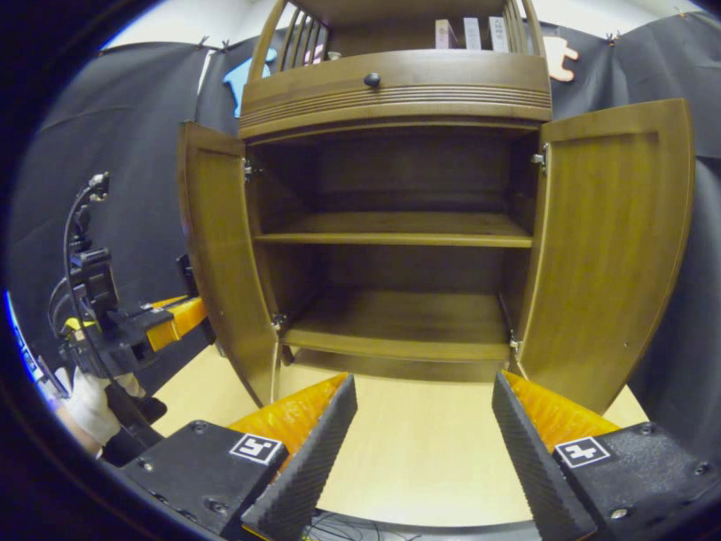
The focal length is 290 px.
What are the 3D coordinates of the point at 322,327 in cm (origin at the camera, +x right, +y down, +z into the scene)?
(-10.0, 16.1, 69.6)

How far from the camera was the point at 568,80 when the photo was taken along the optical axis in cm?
59.2

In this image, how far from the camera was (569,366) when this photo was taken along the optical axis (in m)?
0.281

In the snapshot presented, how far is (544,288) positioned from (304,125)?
0.517 meters

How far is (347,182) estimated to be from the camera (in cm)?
77.1

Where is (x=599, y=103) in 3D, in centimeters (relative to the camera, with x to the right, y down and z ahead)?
(84.2, -74.4, 58.6)

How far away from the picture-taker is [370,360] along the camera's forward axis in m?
0.701

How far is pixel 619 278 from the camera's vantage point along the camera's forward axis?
191 millimetres

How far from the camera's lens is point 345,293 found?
2.854 feet

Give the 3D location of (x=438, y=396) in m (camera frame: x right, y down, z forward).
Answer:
(0.156, 0.315, 0.544)

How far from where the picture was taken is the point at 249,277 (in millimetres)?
527

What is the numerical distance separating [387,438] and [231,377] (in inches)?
17.78

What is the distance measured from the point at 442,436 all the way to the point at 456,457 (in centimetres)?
6.1

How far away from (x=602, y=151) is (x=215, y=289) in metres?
0.549

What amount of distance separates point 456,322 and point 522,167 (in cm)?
44.3

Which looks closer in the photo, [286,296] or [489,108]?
[489,108]

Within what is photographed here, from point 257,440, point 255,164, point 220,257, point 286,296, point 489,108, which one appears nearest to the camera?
point 257,440

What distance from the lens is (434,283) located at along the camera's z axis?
2.684ft

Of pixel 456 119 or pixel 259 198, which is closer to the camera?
pixel 456 119

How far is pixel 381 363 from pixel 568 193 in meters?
0.598

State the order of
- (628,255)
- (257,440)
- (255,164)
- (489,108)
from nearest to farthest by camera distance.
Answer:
(257,440) → (628,255) → (489,108) → (255,164)

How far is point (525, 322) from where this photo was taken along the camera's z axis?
0.450 meters

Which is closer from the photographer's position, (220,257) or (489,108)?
(489,108)
